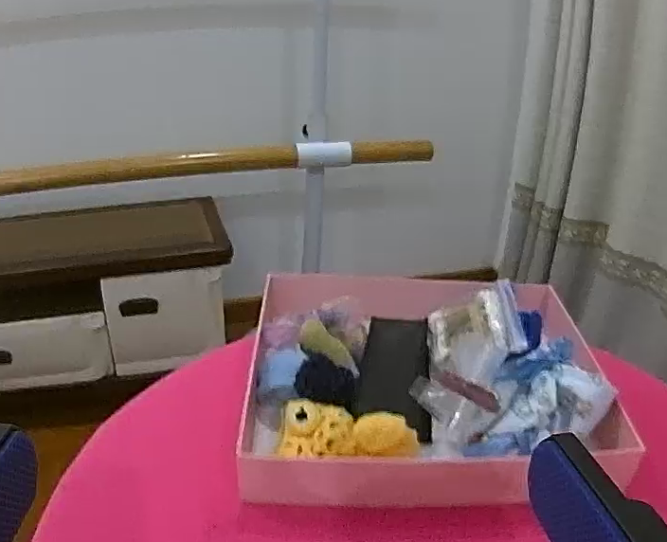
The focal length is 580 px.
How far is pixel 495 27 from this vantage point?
5.603 ft

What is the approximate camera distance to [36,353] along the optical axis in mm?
1338

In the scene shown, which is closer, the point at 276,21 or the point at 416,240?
the point at 276,21

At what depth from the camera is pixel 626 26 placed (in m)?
1.304

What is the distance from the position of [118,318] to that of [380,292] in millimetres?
988

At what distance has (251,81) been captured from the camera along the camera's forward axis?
5.123 ft

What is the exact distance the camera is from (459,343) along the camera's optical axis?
1.534ft

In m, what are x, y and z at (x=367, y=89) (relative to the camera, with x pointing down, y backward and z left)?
(-0.524, -1.682, -0.103)

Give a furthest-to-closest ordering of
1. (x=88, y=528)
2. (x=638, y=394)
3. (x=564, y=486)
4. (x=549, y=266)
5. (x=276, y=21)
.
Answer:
1. (x=549, y=266)
2. (x=276, y=21)
3. (x=638, y=394)
4. (x=88, y=528)
5. (x=564, y=486)

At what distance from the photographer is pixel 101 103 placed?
1454 mm

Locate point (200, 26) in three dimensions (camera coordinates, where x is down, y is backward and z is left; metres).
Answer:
(-0.641, -1.446, 0.339)

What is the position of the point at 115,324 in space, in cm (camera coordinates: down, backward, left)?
(13.2, -138.0, 52.7)

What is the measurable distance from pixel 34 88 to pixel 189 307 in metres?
0.713

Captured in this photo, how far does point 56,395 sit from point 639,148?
5.393 feet

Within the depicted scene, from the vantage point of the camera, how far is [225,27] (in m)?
1.466

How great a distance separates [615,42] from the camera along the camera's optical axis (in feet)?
4.338

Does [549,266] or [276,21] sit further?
[549,266]

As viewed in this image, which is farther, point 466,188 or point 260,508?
point 466,188

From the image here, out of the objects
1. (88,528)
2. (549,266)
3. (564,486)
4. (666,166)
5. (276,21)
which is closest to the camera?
(564,486)

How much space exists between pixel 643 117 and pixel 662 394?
1070 mm

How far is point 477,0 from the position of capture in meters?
1.647

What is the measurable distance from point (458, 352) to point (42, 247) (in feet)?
4.000

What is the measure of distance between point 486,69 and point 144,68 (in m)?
1.032
